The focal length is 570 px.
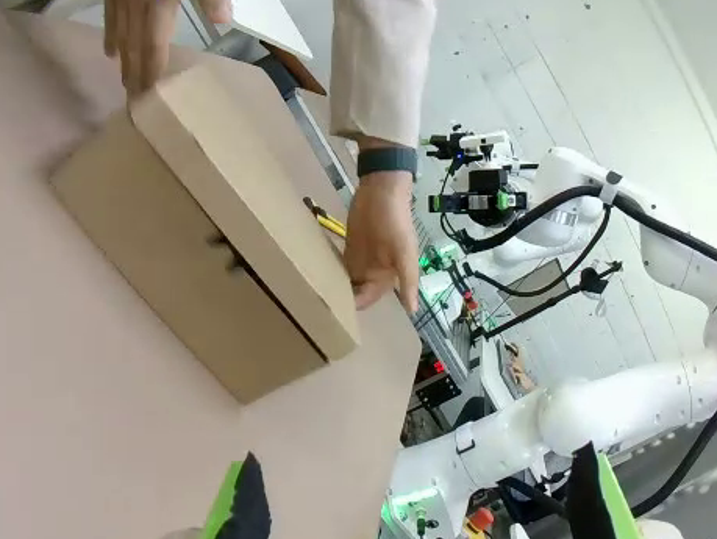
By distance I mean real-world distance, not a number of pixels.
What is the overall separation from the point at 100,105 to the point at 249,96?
0.394m

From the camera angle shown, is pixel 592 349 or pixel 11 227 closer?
pixel 11 227

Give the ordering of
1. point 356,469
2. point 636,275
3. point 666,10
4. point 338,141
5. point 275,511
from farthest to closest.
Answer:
point 636,275
point 666,10
point 338,141
point 356,469
point 275,511

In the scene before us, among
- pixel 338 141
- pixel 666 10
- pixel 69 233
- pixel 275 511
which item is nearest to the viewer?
pixel 69 233

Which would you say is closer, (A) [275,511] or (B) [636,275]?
(A) [275,511]

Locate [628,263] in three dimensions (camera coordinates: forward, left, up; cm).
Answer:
(331.2, -170.7, 5.2)

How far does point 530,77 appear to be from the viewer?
10.217 feet

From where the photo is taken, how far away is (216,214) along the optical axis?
37.1 centimetres

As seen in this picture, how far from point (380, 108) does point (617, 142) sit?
10.163 ft

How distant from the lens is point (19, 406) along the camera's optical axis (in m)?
0.261

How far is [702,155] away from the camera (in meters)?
3.020

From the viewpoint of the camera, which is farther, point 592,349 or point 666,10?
point 592,349

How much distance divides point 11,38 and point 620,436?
36.35 inches

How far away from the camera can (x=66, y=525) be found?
248 millimetres

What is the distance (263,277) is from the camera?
391 mm

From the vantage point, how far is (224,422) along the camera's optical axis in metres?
0.418

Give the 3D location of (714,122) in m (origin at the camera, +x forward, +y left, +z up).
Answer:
(2.921, -2.168, 0.928)

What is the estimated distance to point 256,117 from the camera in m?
0.826

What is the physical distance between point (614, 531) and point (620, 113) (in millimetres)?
3469

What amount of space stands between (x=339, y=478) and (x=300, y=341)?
0.186 meters

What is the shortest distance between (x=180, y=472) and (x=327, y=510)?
177 millimetres

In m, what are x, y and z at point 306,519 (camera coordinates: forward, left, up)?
(0.442, 0.045, -0.209)

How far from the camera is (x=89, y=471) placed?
0.282 m
